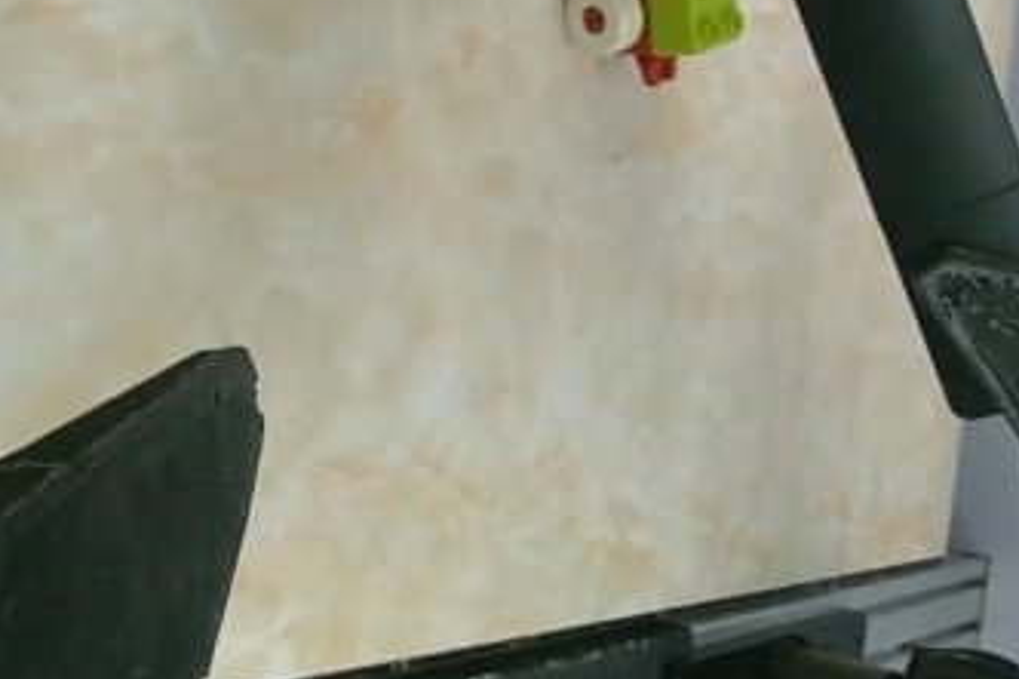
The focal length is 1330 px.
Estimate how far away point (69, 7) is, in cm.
32.9
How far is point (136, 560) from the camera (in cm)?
11.6
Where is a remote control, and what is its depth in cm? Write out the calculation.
Pixel: (888, 38)
Edge pixels: (827, 89), (977, 35)
Apparent span = √((977 - 827)² + (89 - 35)²) = 159 px
True span ≈ 3.8 cm
Depth = focal length × true span / apparent span = 1330 × 3.8 / 159 = 31.8 cm
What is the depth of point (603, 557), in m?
0.54
